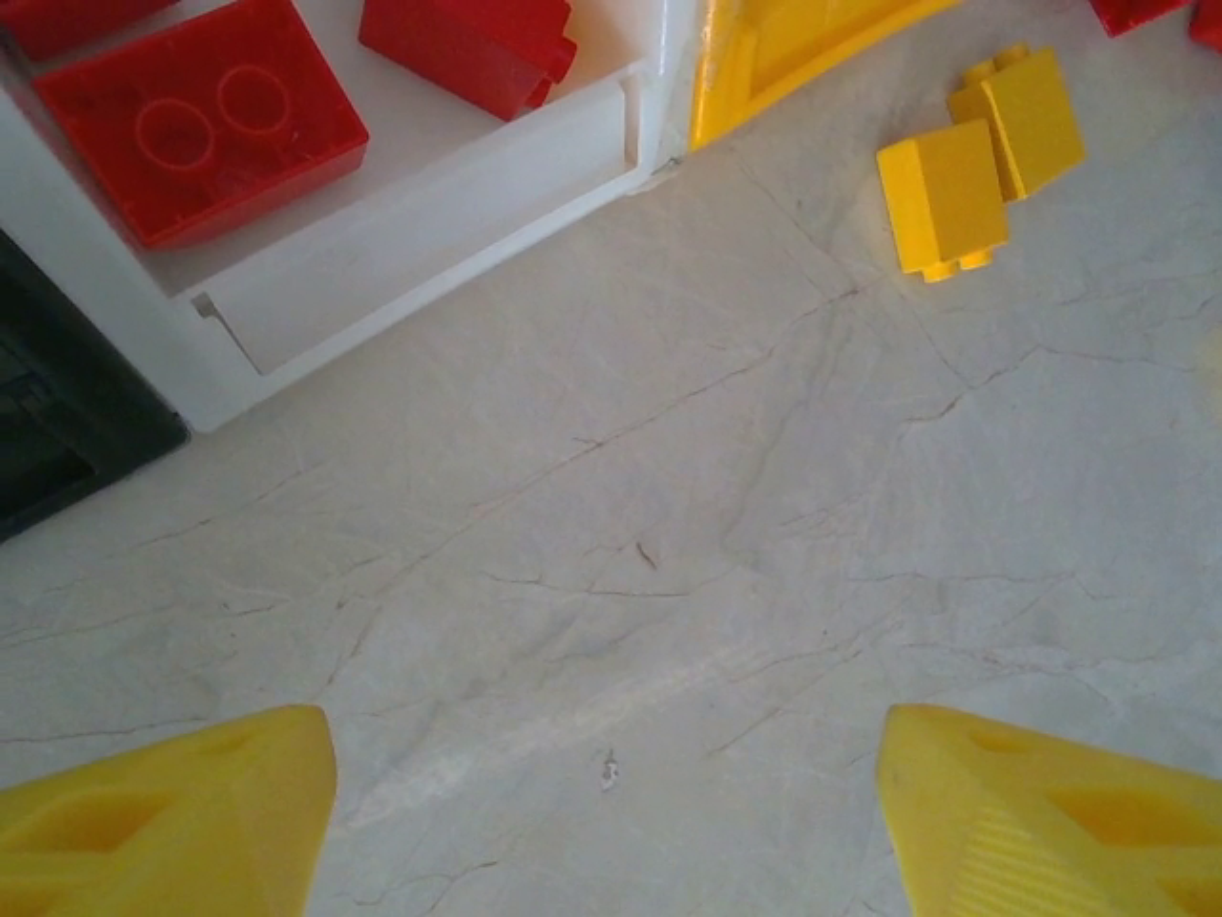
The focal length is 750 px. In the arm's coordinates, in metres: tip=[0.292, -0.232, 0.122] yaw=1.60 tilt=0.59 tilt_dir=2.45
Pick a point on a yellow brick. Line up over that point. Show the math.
Yellow brick: pixel (940, 176)
Going straight down, the gripper lands at: (437, 594)
Offset right in the image: about 0.145 m
Offset up in the image: about 0.115 m
Image right, in the arm's axes = (cos(yaw), sin(yaw)) = (cos(1.60), sin(1.60)) = (-0.029, 1.000)
Image up, in the arm's axes = (-sin(yaw), cos(yaw)) = (-1.000, -0.029)
Move = offset right * image right + offset up * image up = 0.145 * (-0.029, 1.000) + 0.115 * (-1.000, -0.029) = (-0.119, 0.142) m
Goal = tip + move = (0.292, -0.232) + (-0.119, 0.142) = (0.173, -0.090) m
Length of the move = sqrt((-0.119)^2 + 0.142^2) = 0.185 m
Lined up before moving (within 0.02 m)? 0.185 >= 0.02, so no
